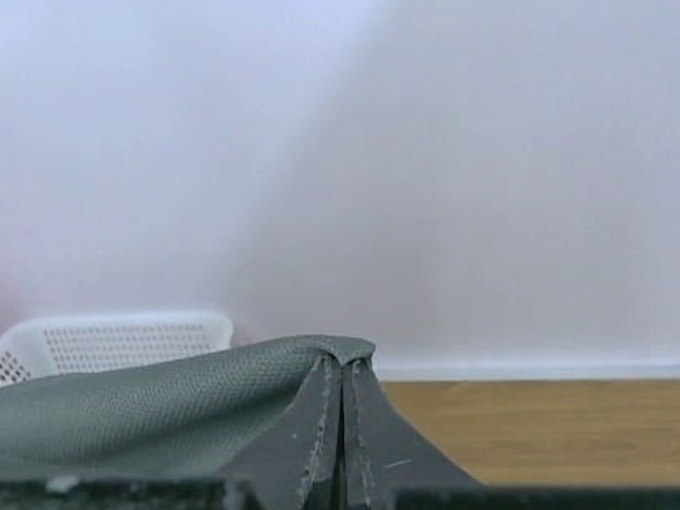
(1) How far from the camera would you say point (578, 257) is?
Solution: roughly 67.3 cm
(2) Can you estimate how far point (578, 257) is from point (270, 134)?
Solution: roughly 33.8 cm
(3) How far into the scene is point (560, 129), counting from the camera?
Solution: roughly 60.0 cm
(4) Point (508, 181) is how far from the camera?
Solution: roughly 63.8 cm
